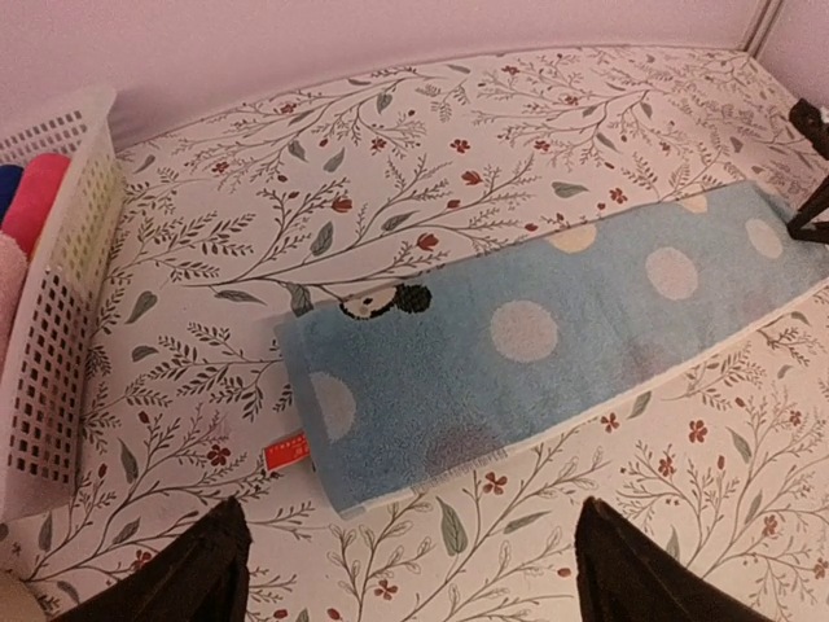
Operator: distance from camera to the light blue towel seen at [442, 372]?
Robot: roughly 26.8 centimeters
Operator: Looking at this frame, how far are the fingertips from the small red tag seen at [286, 452]?
Robot: roughly 17.2 centimeters
Operator: Does the hand's line of travel pass the light blue towel seen at [442, 372] at a distance of 2.9 centimeters or less?
Robot: no
